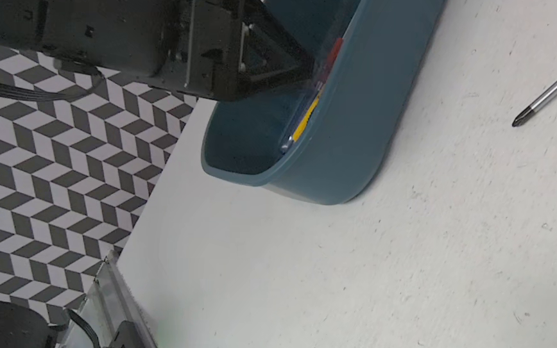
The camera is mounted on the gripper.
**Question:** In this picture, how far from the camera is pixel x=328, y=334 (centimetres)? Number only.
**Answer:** 25.1

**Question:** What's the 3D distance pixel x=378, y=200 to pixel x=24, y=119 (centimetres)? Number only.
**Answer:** 49.1

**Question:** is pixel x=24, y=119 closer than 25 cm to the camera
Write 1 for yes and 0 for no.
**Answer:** 0

